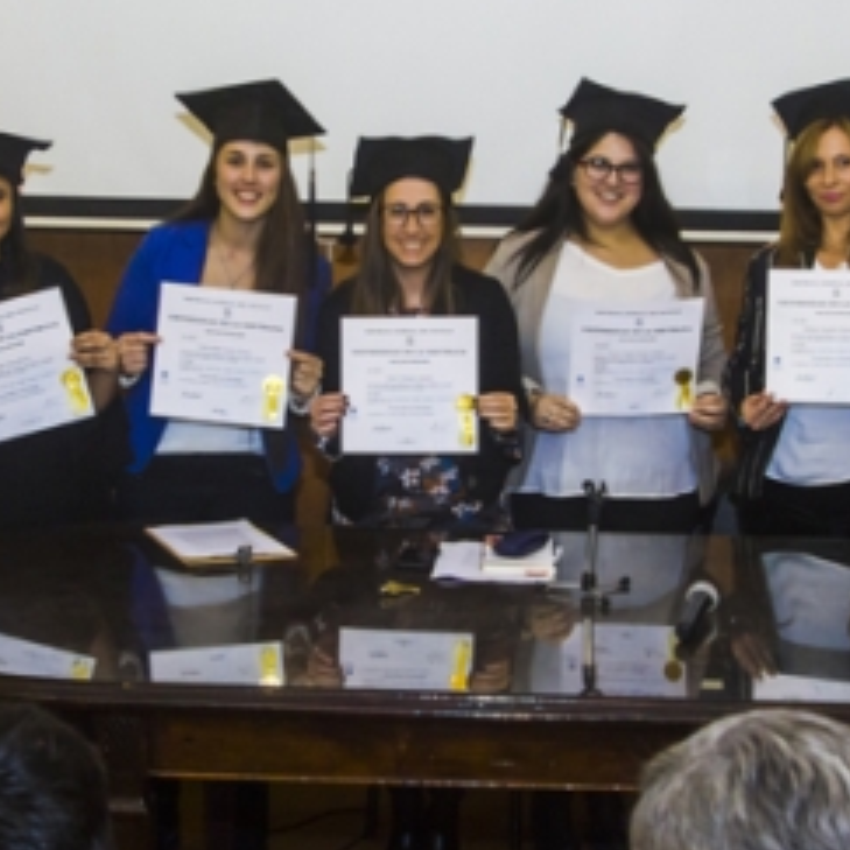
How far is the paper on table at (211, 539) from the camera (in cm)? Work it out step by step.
Edge pixels: (145, 529), (296, 557)
Physical span ≈ 32.2 cm
Span in pixels = √((296 - 145)² + (557 - 529)²) = 154 px
Focal length ≈ 1590 px
Distance = focal length × physical span / span in pixels = 1590 × 32.2 / 154 = 332.5 cm
